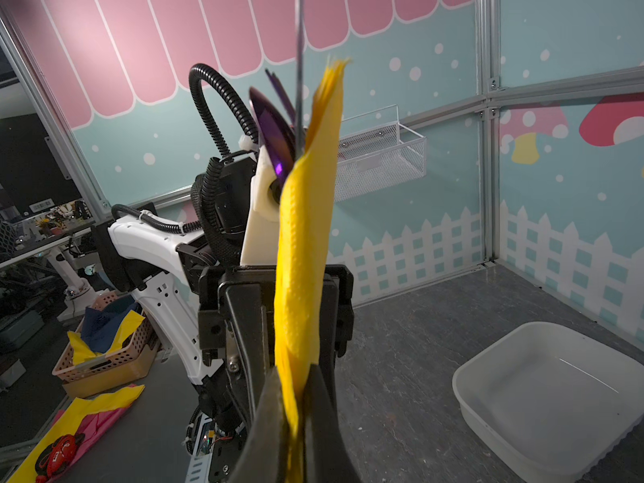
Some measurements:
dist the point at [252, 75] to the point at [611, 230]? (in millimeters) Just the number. 792
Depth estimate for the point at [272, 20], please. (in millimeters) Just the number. 590
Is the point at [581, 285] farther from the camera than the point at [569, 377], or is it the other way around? point at [581, 285]
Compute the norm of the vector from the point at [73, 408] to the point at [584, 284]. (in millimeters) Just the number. 1226
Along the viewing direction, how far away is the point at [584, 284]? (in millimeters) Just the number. 645
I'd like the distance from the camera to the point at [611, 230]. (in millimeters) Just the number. 563
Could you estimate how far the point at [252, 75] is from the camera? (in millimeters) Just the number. 617
